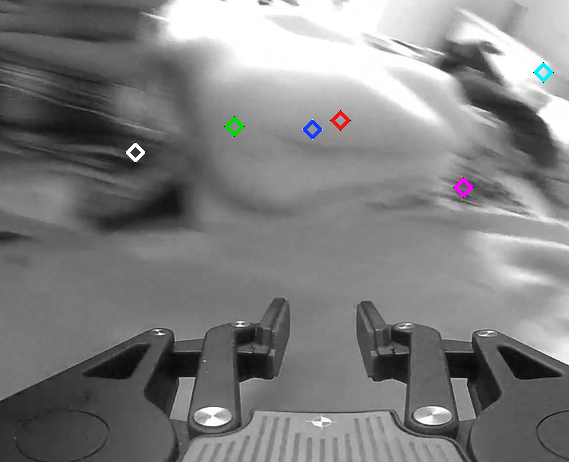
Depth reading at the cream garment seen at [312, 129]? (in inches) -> 8.3 inches
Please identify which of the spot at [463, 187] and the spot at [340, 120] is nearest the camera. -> the spot at [340, 120]
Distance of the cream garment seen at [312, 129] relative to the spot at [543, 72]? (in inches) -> 54.0 inches
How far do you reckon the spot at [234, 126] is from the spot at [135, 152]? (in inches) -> 2.2 inches
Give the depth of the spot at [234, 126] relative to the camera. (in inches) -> 7.8 inches
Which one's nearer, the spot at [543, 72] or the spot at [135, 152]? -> the spot at [135, 152]
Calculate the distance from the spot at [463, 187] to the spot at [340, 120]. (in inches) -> 8.2 inches
